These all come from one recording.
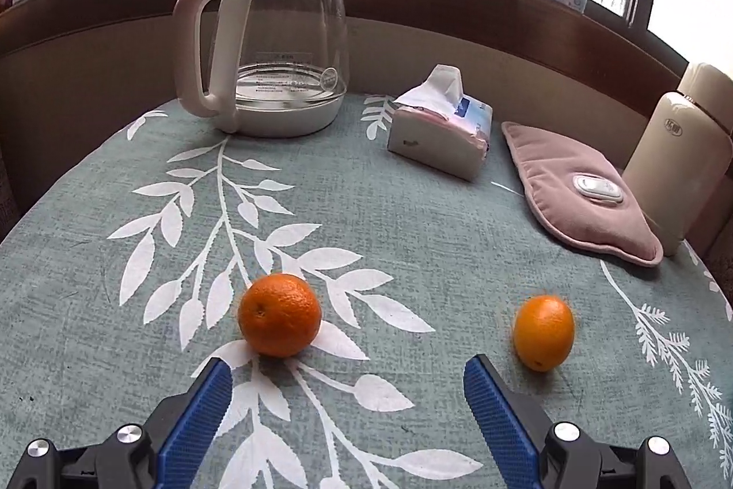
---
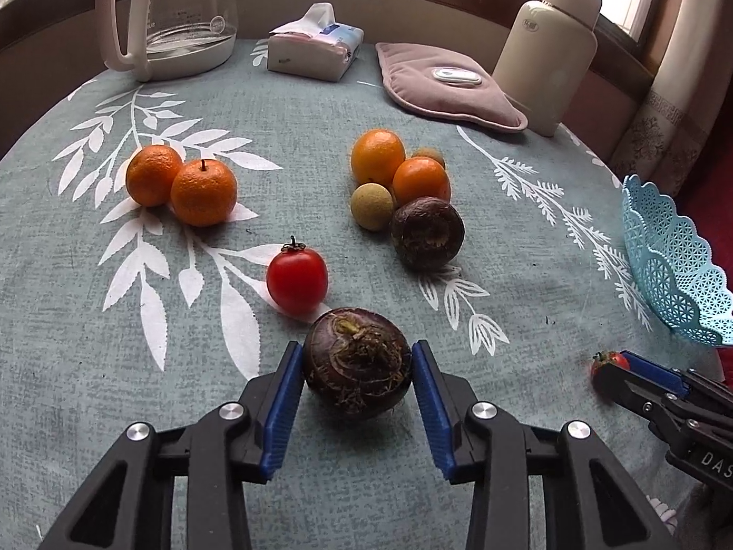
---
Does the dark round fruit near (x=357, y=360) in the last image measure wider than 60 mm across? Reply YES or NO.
NO
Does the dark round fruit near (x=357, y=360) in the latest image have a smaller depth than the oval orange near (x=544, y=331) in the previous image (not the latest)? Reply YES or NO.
YES
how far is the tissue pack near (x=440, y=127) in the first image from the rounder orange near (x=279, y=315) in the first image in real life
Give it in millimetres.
238
